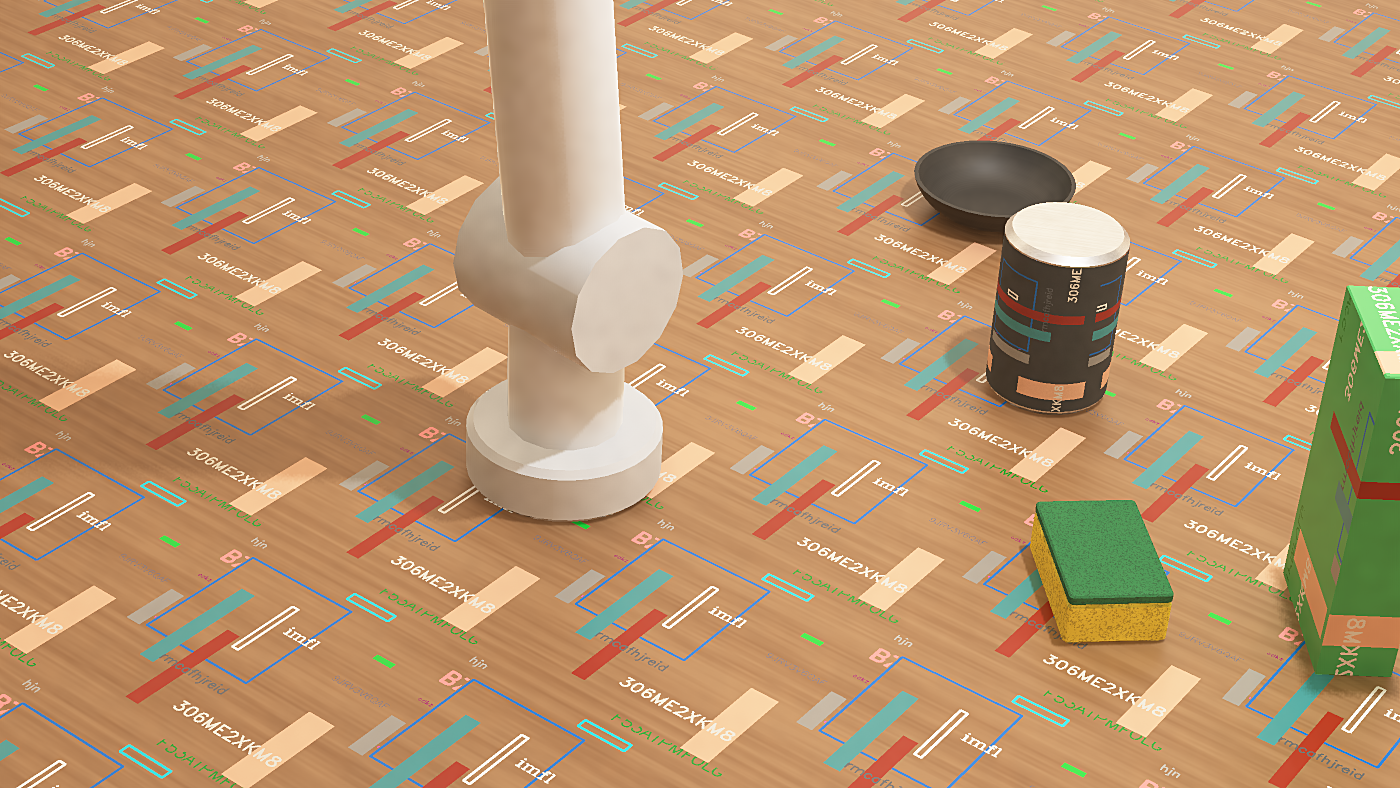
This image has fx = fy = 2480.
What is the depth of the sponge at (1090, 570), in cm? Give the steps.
Real size ~ 6.7 cm
Edges: (1039, 572), (1163, 569)
Size in pixels = sqrt((1163 - 1039)**2 + (572 - 569)**2) = 124 px
Depth = focal length * real size / size in pixels = 2480 * 6.7 / 124 = 134.0 cm
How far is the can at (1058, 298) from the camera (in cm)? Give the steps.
Real size ~ 12.7 cm
Edges: (1043, 413), (1071, 203)
Size in pixels = sqrt((1071 - 1043)**2 + (413 - 203)**2) = 212 px
Depth = focal length * real size / size in pixels = 2480 * 12.7 / 212 = 148.6 cm
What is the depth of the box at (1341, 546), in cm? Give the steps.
Real size ~ 19.1 cm
Edges: (1341, 309), (1341, 674)
Size in pixels = 674 - 309 = 365 px
Depth = focal length * real size / size in pixels = 2480 * 19.1 / 365 = 129.8 cm
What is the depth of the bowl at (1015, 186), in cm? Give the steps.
Real size ~ 10.7 cm
Edges: (918, 186), (1075, 186)
Size in pixels = 1075 - 918 = 157 px
Depth = focal length * real size / size in pixels = 2480 * 10.7 / 157 = 169.0 cm
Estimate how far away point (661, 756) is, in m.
1.223
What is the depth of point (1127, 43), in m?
1.951
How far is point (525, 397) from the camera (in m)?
1.370
